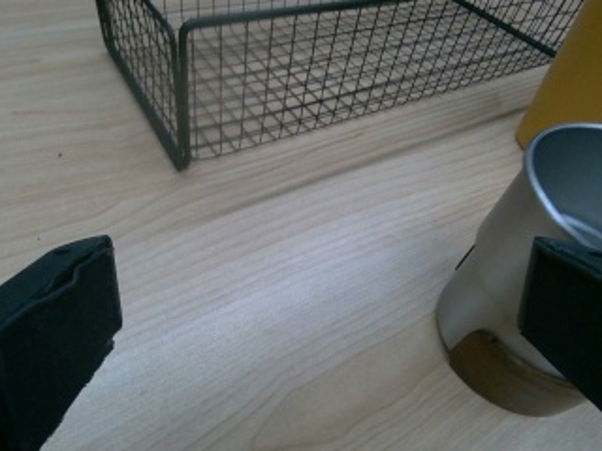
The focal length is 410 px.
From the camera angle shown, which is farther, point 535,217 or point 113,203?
point 113,203

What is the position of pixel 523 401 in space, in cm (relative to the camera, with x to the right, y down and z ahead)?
(8.3, 6.6, 15.6)

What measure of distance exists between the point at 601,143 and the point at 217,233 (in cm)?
15.9

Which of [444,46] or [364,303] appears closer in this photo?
[364,303]

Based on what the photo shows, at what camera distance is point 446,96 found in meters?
0.313

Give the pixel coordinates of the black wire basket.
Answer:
(179, 93)

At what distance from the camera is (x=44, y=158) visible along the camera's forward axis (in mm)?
213

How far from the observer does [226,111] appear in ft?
0.852

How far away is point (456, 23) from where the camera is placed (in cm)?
40.3

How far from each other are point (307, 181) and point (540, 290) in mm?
161

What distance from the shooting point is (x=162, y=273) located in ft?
0.592

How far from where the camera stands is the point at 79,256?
0.073 meters

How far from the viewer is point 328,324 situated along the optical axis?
7.00 inches

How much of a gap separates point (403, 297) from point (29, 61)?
0.935ft

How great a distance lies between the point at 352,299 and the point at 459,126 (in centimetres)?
16.8

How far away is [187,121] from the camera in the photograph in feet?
0.645

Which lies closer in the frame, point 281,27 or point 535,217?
point 535,217

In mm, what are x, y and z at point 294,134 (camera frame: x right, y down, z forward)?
(-5, -57, 256)
